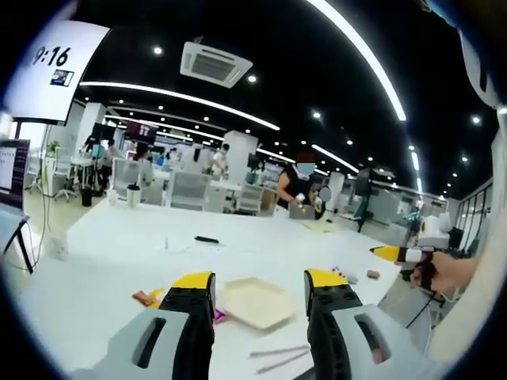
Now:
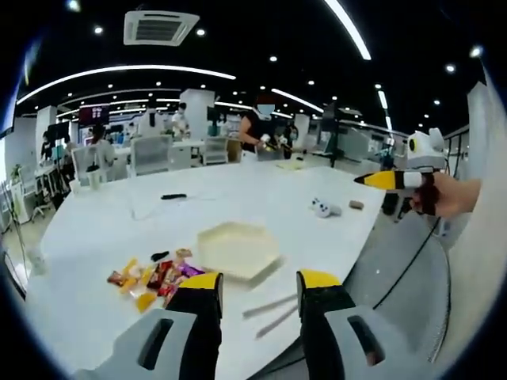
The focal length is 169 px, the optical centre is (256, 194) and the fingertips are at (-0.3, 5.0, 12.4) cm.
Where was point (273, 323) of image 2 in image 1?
[277, 364]
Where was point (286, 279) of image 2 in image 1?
[295, 333]
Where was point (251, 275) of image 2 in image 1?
[264, 325]
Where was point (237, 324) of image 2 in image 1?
[244, 360]
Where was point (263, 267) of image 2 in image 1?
[276, 321]
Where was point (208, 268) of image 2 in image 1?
[228, 311]
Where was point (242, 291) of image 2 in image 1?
[254, 337]
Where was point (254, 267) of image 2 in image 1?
[268, 319]
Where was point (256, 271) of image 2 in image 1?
[269, 323]
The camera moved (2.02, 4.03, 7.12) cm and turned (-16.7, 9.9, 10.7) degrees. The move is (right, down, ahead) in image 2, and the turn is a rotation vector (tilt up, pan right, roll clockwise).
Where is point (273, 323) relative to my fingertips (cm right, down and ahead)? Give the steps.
Same point in image 1: (277, 364)
Lens distortion: too large to triangulate
Estimated depth: about 23.4 cm
Right of the camera: about 3.1 cm
Down from the camera: about 23.0 cm
From the fingertips = (right, down, depth) - fingertips = (3.1, 23.0, 23.4) - (-0.3, 5.0, 12.4) = (3.4, 18.0, 11.0) cm
Between the fingers? no
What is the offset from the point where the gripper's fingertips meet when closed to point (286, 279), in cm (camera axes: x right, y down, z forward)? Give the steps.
Same point in image 1: (295, 333)
Lens distortion: too large to triangulate
Estimated depth: about 34.3 cm
Right of the camera: about 6.7 cm
Down from the camera: about 19.2 cm
From the fingertips = (right, down, depth) - fingertips = (6.7, 19.2, 34.3) - (-0.3, 5.0, 12.4) = (7.0, 14.2, 21.9) cm
Between the fingers? no
